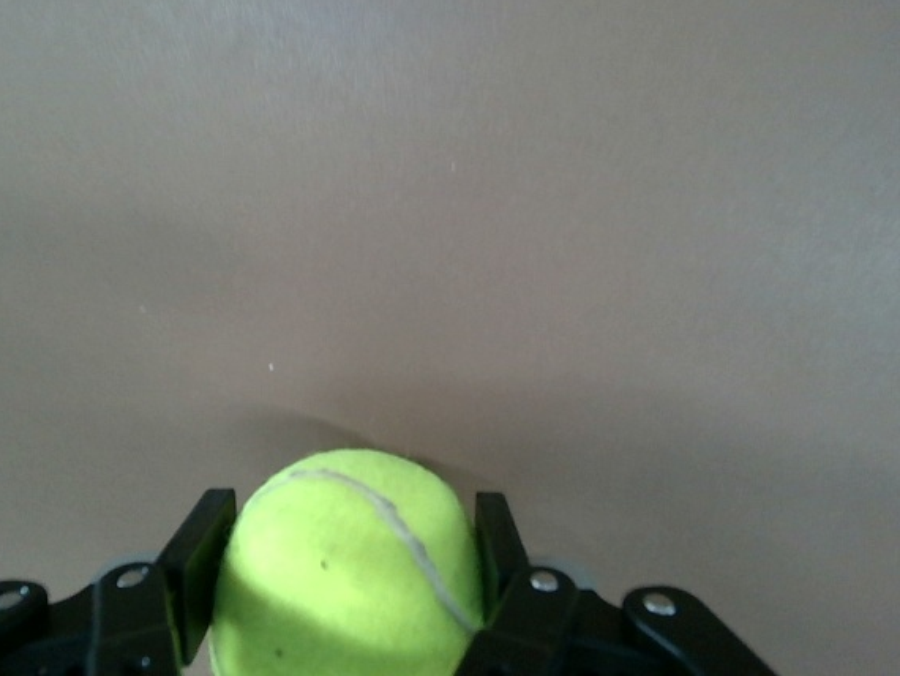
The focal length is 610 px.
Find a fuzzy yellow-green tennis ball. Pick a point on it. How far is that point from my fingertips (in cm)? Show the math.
Where the fingertips would meet: pixel (358, 522), depth ≈ 16.4 cm
Fuzzy yellow-green tennis ball: pixel (351, 569), depth ≈ 11.9 cm
Ahead = object depth − fingertip depth = 11.9 − 16.4 = -4.5 cm
Right of the fingertips ≈ 0.2 cm
Down from the fingertips ≈ -0.7 cm
Distance = √(ahead² + right² + down²) = √((-4.5)² + 0.2² + (-0.7)²) = 4.6 cm
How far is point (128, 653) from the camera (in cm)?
8.9
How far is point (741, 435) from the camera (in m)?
0.160
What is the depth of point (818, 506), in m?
0.161
